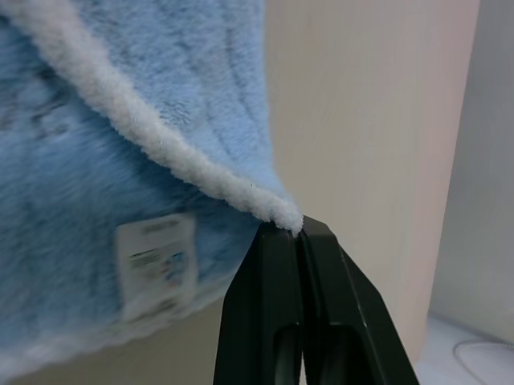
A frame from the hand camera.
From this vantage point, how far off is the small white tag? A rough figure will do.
8 centimeters
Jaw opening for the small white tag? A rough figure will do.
2 centimeters
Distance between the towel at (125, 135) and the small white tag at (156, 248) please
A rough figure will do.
3 centimeters
